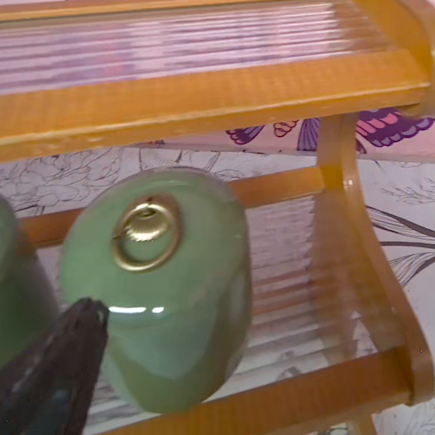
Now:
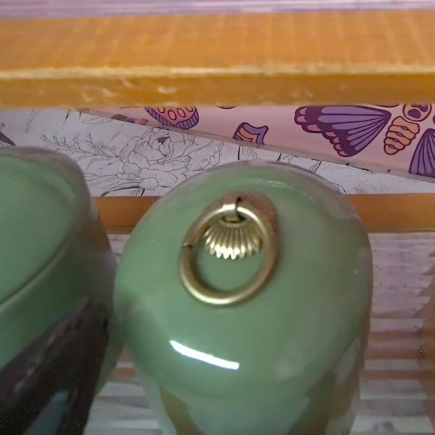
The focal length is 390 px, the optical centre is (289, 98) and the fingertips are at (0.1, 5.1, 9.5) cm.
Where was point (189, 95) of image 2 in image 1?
[110, 140]
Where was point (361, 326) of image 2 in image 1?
[243, 269]
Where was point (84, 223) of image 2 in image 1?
[19, 242]
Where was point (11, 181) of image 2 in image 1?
out of view
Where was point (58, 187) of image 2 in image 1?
out of view
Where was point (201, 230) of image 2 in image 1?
[123, 225]
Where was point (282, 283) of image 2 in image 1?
[186, 248]
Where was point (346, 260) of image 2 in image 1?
[230, 228]
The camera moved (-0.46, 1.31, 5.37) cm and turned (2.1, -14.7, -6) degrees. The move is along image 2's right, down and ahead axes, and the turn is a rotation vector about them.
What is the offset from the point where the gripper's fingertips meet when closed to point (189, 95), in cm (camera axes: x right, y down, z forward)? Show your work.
Same point in image 1: (110, 140)
Lens distortion: small, but non-square pixels can throw off triangulation
Depth by eye ≈ 7.6 cm
Right of the camera = (x − centre x) × depth ÷ focal length = (189 − 289) × 7.6 ÷ 390 = -1.9 cm
Down from the camera = (y − centre y) × depth ÷ focal length = (95 − 98) × 7.6 ÷ 390 = -0.1 cm
From the fingertips = (right, down, depth) − fingertips = (-1.9, -0.1, 7.6) − (0.1, 5.1, 9.5) = (-2.0, -5.2, -1.9) cm
Between the fingers? no
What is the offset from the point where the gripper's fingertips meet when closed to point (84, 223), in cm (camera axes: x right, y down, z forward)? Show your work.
Same point in image 1: (19, 242)
Lens distortion: small
Without the rotation = (19, 242) rotated by (-2.1, 14.7, 6) degrees = (133, 218)
Disparity in x = 133 − 84 = 49 px
Pixels from centre = 133 − 289 = -156 px
Depth = (focal length × move right − pixels from centre × move ahead) ÷ disparity = (390 × (-0.46) − (-156) × 5.37) ÷ 49 = (-179.4 − (-837.72)) ÷ 49 = 658.32 ÷ 49 = 13.4 cm
Right of the camera ≈ -7.0 cm
Down from the camera ≈ 4.0 cm
From the fingertips = (right, down, depth) − fingertips = (-7.0, 4.0, 13.4) − (0.1, 5.1, 9.5) = (-7.1, -1.1, 3.9) cm
Between the fingers? no
